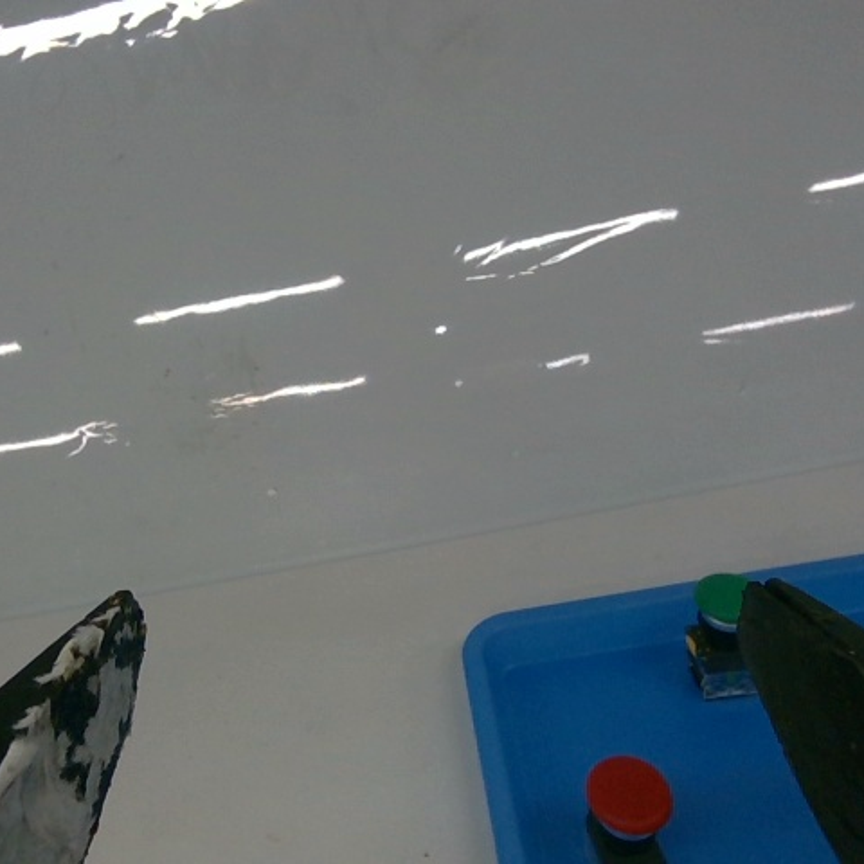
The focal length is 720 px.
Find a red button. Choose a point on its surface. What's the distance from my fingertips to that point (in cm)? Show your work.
Where the fingertips would meet: pixel (449, 607), depth ~ 10.0 cm
Red button: pixel (629, 792), depth ~ 33.2 cm
Forward = object depth - fingertip depth = 33.2 - 10.0 = 23.2 cm
Right of the fingertips ~ 10.4 cm
Down from the fingertips ~ 14.0 cm
Distance = sqrt(forward**2 + right**2 + down**2) = sqrt(23.2**2 + 10.4**2 + 14.0**2) = 29.0 cm
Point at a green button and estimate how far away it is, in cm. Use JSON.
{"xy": [717, 593], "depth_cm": 42.5}
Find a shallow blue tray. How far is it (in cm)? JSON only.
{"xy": [580, 683], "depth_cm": 47.7}
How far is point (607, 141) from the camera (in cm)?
60.4
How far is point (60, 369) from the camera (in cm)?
63.6
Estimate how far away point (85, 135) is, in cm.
61.0
